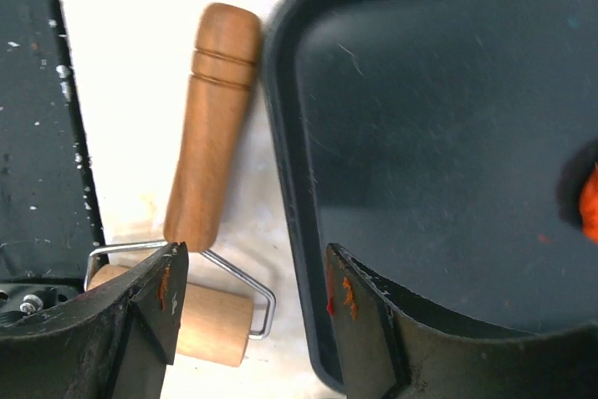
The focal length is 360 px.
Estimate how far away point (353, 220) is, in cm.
20.6
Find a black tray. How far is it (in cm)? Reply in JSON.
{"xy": [443, 99], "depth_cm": 17.7}
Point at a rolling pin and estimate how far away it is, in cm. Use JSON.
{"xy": [217, 313], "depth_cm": 20.6}
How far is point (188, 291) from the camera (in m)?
0.213
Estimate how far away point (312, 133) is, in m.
0.189
